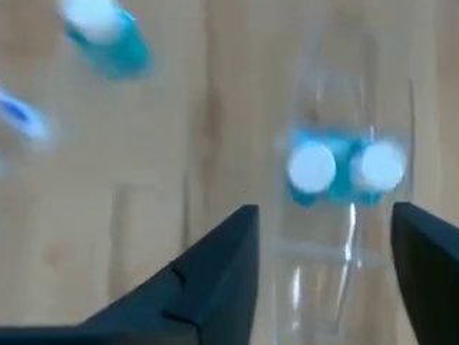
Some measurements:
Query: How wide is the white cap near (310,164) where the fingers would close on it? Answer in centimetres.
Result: 2.3 centimetres
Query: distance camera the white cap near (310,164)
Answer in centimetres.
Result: 21.8 centimetres
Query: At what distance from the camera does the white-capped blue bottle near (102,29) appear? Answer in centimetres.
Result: 22.2 centimetres
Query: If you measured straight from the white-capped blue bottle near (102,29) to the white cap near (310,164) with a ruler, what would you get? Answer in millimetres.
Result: 118 millimetres
